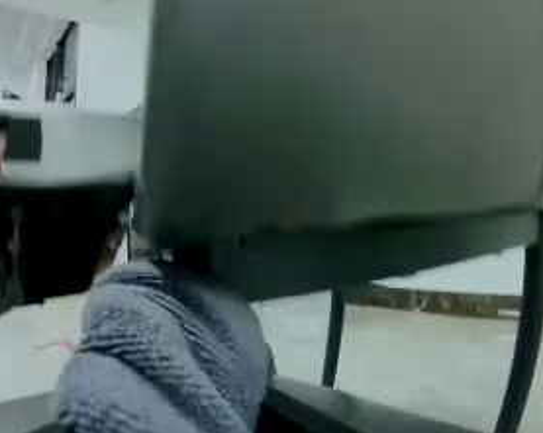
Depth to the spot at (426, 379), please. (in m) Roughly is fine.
0.66 metres.

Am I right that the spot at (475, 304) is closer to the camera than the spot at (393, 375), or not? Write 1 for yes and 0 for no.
0

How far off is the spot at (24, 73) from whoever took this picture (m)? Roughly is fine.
5.91 metres.

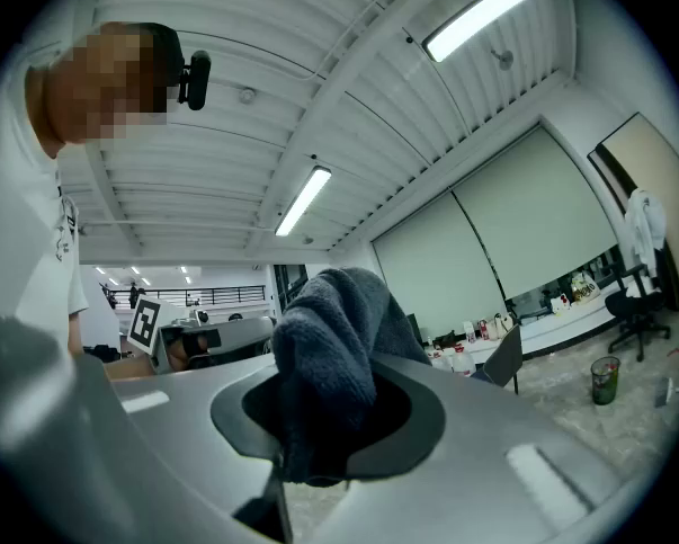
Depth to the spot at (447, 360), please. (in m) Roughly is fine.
1.84 metres.

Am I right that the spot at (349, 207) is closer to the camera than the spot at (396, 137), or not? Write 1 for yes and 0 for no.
0

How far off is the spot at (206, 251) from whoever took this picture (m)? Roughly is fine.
2.51 metres.

